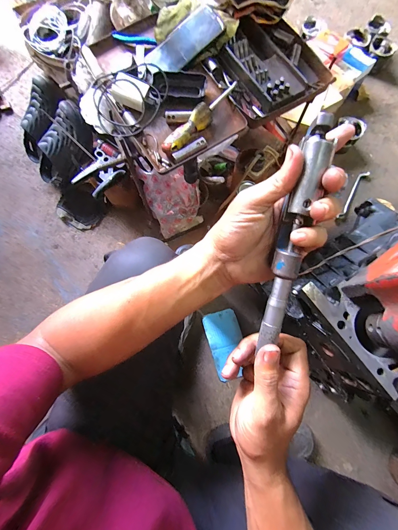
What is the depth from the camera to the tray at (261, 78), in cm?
51.9
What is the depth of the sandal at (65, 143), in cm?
73.4
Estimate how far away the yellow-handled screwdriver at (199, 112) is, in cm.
48.4
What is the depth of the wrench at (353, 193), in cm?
86.4
